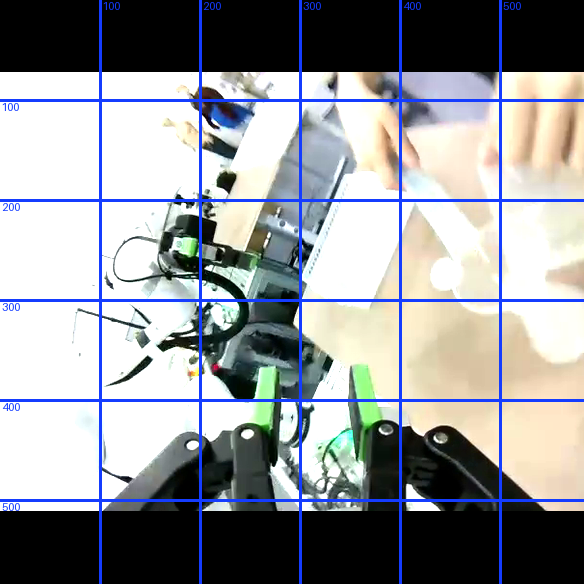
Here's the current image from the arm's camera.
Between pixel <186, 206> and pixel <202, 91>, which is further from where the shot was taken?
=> pixel <202, 91>
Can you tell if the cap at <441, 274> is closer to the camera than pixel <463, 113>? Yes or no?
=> yes
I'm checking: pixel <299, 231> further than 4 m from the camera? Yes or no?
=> no
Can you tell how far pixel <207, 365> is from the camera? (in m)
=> 1.97 m
